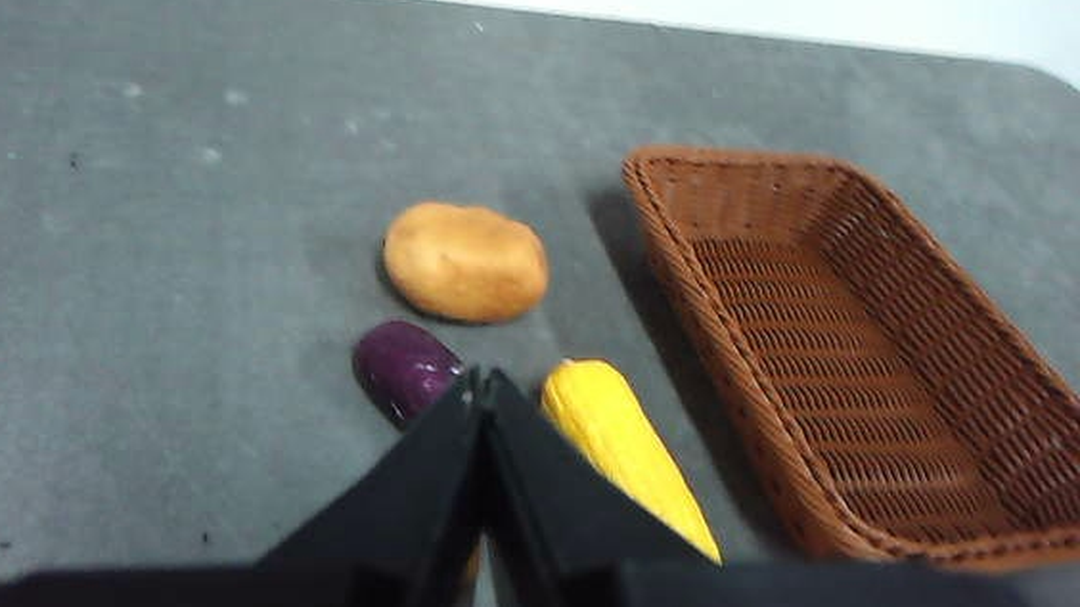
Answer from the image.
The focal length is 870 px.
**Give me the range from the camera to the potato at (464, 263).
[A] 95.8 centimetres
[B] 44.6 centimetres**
B

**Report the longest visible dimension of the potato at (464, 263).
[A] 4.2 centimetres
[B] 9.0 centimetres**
B

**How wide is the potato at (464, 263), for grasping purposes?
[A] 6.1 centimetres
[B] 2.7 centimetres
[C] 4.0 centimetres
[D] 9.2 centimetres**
A

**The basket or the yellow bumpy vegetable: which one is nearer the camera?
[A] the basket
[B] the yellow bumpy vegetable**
B

